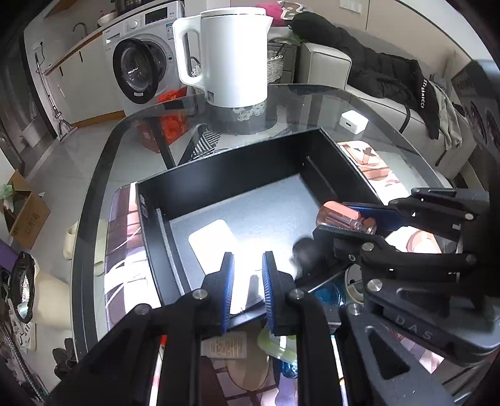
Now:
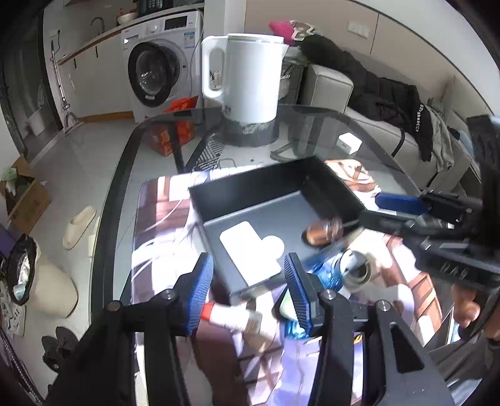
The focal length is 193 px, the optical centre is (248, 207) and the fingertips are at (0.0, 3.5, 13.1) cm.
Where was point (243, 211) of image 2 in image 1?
[222, 203]
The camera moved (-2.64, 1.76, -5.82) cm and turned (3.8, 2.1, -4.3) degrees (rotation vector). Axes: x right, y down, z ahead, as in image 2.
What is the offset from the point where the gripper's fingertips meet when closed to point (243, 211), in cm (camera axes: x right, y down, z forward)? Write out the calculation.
Match in image 1: (222, 203)
Lens distortion: small
Without the rotation = (222, 203) rotated by (-3.8, -2.1, 4.3) degrees = (215, 214)
Disparity in x = 215 - 243 = -28 px
Pixels from centre = 215 - 248 = -33 px
Depth = (focal length * move right - pixels from centre * move ahead) / disparity = (193 * (-2.64) - (-33) * (-5.82)) / (-28) = (-509.52 - 192.06) / (-28) = -701.58 / (-28) = 25.1 cm
Right of the camera = (x - centre x) * depth / focal length = (243 - 248) * 25.1 / 193 = -0.7 cm
Down from the camera = (y - centre y) * depth / focal length = (211 - 207) * 25.1 / 193 = 0.5 cm
Offset = (right, down, depth) - fingertips = (-0.7, 0.5, 25.1) - (0.0, 3.5, 13.1) = (-0.7, -3.0, 12.0) cm
Between the fingers? no
